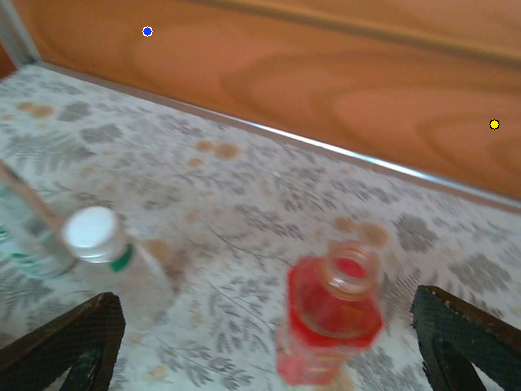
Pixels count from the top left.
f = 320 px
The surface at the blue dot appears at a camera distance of 553 mm.
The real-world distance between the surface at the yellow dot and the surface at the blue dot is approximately 569 mm.
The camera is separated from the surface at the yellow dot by 433 mm.
